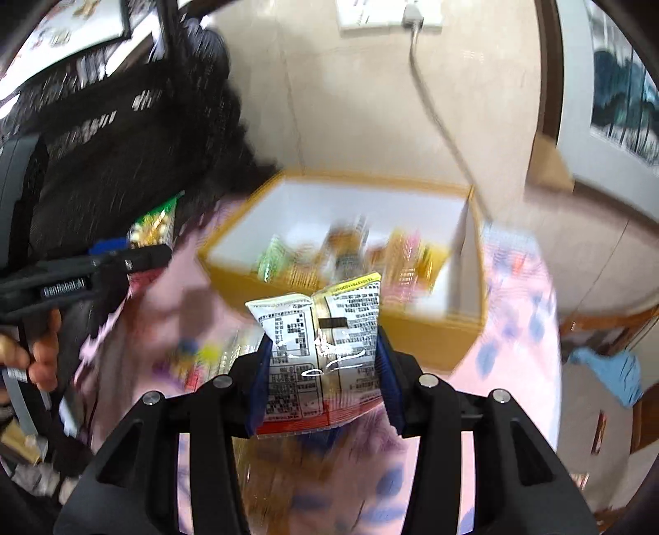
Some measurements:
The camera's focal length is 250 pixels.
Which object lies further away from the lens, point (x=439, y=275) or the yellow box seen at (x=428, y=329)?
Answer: Point (x=439, y=275) is further away.
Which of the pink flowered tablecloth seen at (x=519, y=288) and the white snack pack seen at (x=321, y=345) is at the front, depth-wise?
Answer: The white snack pack, it seems.
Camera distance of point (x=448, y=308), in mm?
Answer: Estimated at 320 millimeters.
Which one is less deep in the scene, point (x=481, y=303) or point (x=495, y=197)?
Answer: Point (x=481, y=303) is nearer the lens.
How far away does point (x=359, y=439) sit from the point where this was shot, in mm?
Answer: About 224 millimeters.
